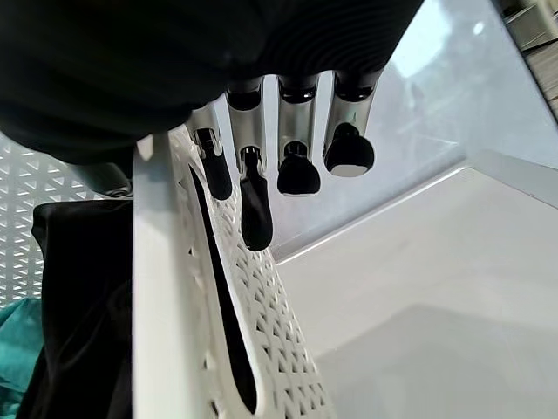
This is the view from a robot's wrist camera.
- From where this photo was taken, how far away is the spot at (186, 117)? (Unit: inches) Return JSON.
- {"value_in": 2.5}
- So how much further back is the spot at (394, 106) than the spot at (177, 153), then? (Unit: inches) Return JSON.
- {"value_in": 13.0}
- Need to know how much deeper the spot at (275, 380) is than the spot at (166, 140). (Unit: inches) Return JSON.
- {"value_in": 0.9}
